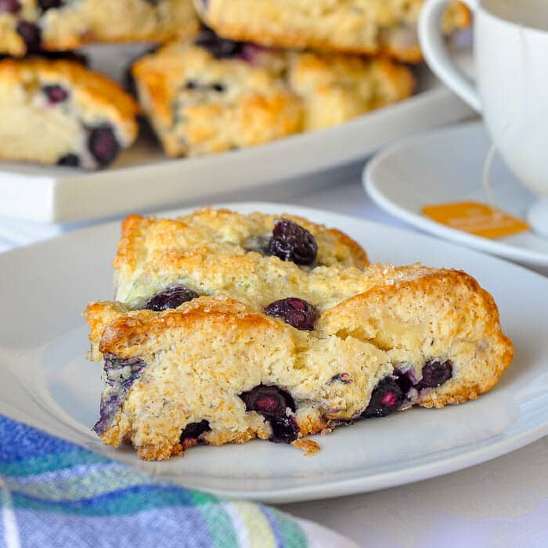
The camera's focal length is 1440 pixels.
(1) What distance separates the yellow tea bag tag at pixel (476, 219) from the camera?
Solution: 46.5 centimeters.
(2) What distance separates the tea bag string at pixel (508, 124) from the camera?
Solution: 44.8 centimeters.
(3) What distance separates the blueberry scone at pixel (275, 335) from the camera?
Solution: 32.6 centimeters.
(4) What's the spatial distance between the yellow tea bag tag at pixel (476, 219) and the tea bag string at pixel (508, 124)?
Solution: It's about 3.4 centimeters.
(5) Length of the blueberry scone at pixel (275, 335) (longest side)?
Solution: Probably 9.6 centimeters.
